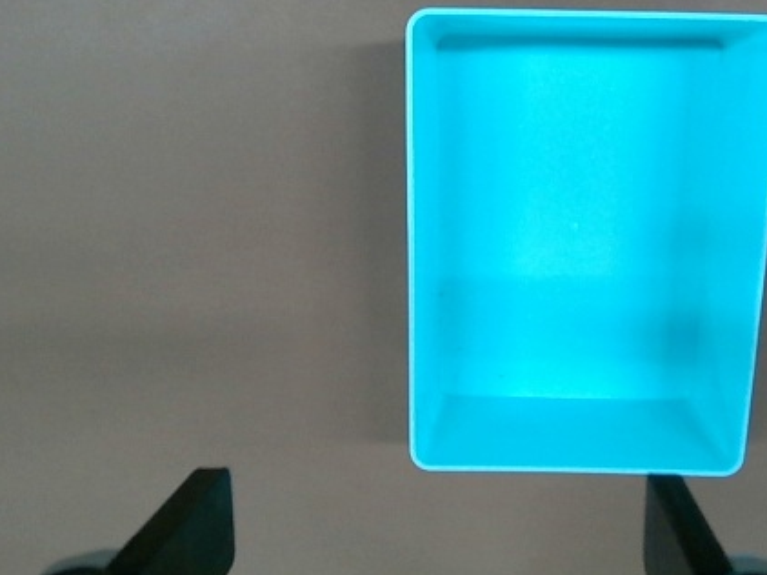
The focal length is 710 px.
the turquoise bin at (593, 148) distance from fingertips (mm): 400
